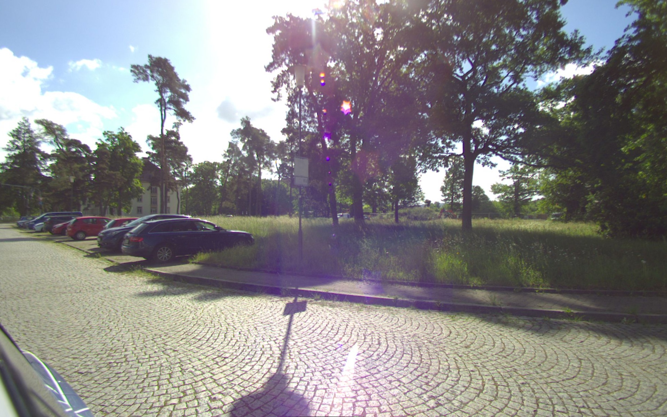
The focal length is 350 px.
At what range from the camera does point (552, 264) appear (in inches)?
294

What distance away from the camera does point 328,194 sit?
3335cm

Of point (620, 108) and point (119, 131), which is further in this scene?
point (119, 131)

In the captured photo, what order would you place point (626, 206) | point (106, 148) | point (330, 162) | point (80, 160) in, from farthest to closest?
point (106, 148) → point (80, 160) → point (330, 162) → point (626, 206)

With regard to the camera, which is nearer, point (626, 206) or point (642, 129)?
point (642, 129)

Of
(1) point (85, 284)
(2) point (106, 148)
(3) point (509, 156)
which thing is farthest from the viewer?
(2) point (106, 148)

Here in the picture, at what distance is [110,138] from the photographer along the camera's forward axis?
7084 cm

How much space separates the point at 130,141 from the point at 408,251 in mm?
77573

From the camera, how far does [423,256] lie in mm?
8303

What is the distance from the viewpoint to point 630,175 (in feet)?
63.0

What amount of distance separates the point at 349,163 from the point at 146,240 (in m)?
34.6

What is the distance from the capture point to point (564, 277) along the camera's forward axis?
7.26 m

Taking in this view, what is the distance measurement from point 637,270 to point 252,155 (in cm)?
6525

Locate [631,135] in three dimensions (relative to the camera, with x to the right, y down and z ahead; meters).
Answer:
(11.20, -2.60, 12.82)

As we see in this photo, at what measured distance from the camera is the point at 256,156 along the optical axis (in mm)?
72500

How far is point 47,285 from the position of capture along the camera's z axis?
25.3 feet

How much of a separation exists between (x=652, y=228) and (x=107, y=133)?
80614 millimetres

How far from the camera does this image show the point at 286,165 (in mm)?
73167

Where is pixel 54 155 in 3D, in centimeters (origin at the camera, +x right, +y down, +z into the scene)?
(-5802, -1076, 7342)

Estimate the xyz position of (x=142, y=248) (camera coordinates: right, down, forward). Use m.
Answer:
(-5.91, 1.27, 11.04)

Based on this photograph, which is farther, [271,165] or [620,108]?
[271,165]

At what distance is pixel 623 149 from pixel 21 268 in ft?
64.7

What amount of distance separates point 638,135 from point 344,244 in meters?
11.8
